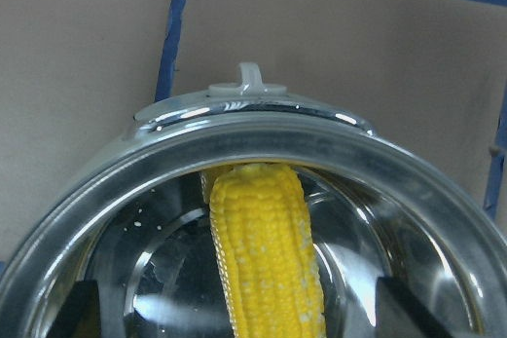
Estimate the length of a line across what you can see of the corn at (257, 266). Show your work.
True size ≈ 4.8 cm
Edges: (220, 273), (314, 256)
Size in pixels = sqrt((314 - 220)^2 + (273 - 256)^2) = 96 px
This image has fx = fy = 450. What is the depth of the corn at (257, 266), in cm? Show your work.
Distance from the camera = focal length * true size / size in pixels = 450 * 4.8 / 96 = 22.5 cm
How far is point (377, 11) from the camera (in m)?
0.307
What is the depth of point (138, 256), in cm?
26.5
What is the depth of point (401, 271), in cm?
24.4
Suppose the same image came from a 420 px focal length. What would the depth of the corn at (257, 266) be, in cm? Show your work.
Distance from the camera = focal length * true size / size in pixels = 420 * 4.8 / 96 = 21.0 cm
